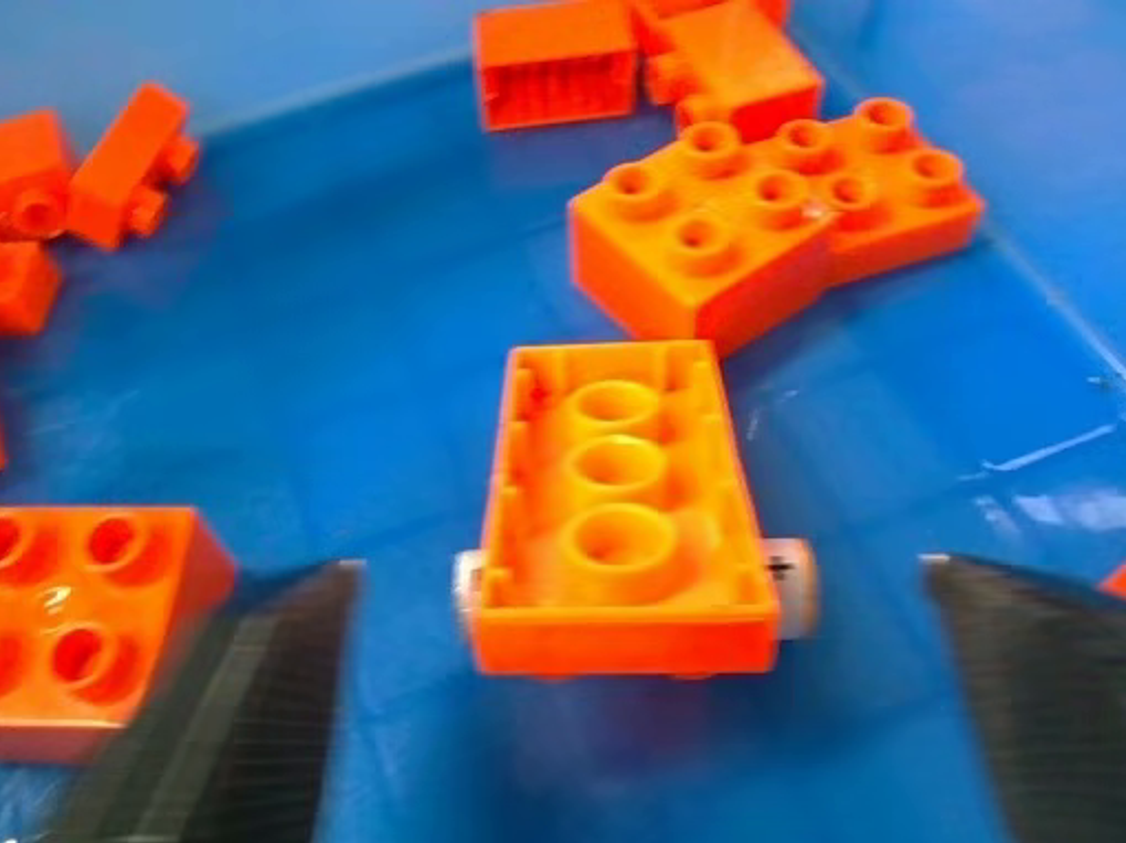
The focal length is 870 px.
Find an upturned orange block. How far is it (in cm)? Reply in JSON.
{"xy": [623, 504], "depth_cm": 10.7}
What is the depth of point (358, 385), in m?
0.151
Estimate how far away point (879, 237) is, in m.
0.152
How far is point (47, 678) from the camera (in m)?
0.102
